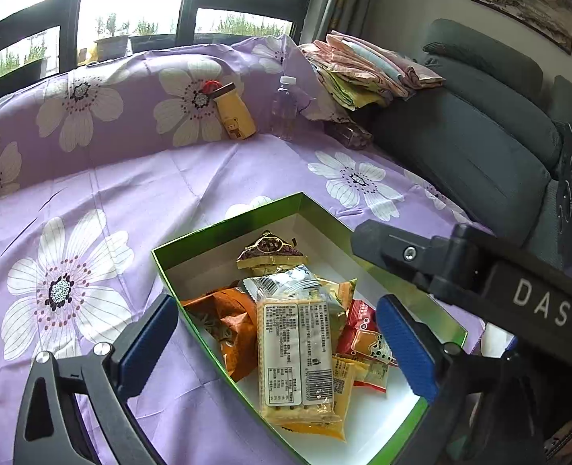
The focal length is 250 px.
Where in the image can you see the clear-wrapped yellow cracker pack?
(297, 357)

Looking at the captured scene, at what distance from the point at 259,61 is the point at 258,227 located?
0.521 meters

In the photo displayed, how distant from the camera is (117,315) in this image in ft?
0.703

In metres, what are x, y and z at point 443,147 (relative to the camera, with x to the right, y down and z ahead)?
(0.501, -0.265, 0.632)

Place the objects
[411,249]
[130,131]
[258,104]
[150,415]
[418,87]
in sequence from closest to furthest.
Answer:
[411,249] → [150,415] → [130,131] → [258,104] → [418,87]

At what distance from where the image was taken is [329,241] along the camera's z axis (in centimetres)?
31.3

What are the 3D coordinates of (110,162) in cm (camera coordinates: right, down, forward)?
(-35.9, -14.2, 39.7)

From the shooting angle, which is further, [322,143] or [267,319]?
[322,143]

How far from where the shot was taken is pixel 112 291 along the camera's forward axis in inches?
9.11

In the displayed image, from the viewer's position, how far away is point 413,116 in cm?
69.4

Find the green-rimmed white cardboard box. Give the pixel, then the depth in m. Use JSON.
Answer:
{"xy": [224, 228], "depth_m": 0.259}

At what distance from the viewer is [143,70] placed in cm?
40.0

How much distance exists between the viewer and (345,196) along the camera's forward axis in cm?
46.3

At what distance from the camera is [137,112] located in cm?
42.3

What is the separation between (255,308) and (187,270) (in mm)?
100

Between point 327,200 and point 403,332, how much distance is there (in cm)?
36.6

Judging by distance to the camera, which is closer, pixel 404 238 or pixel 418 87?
pixel 404 238

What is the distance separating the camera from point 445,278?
6.5cm

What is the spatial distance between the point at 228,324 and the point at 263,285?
4.7 centimetres
